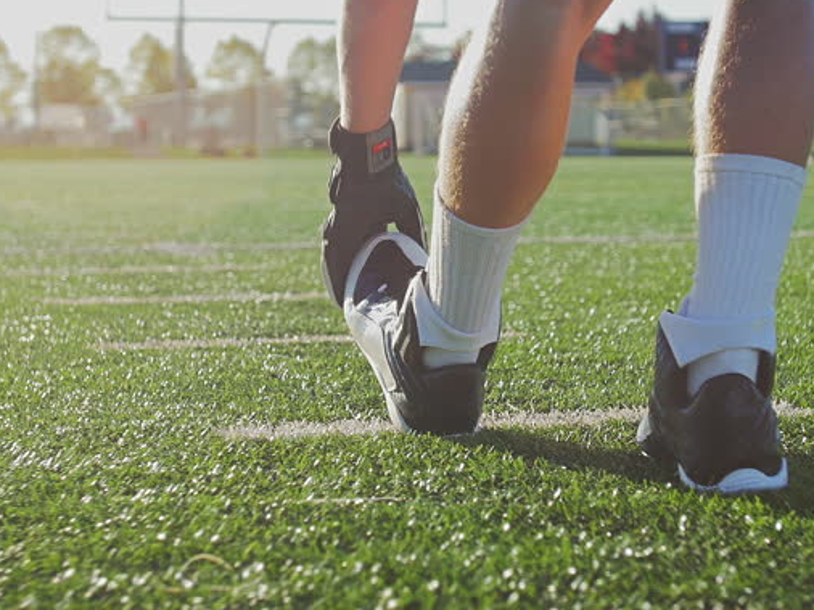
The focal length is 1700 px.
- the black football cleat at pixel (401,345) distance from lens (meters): 1.50
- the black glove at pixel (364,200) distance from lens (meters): 1.67
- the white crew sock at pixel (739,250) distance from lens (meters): 1.36
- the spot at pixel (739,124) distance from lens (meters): 1.37
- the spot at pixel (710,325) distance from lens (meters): 1.35
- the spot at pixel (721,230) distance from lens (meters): 1.37
